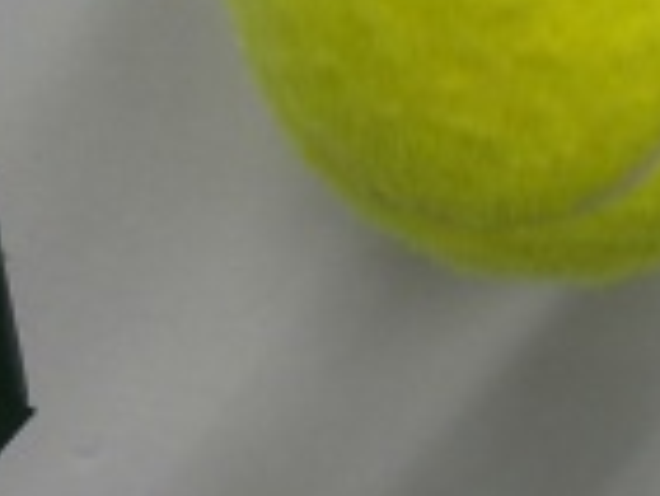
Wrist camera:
1. What distance is pixel <53, 311> from the camera at?
a. 145 millimeters
b. 89 millimeters
c. 238 millimeters
a
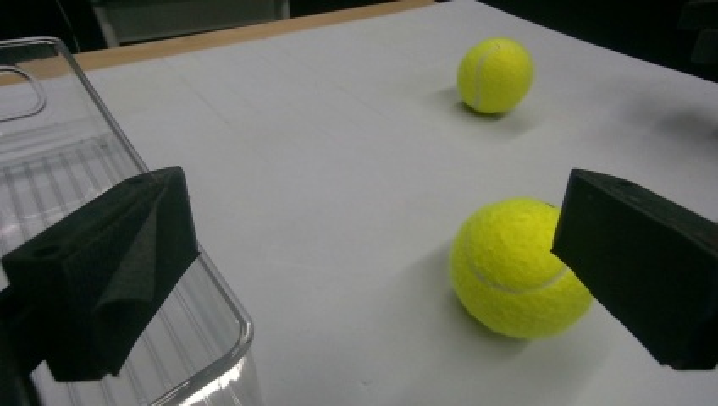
2. What distance is pixel <278, 268> from the camera at?
a. 62 millimeters
b. 34 millimeters
c. 113 millimeters
d. 205 millimeters
d
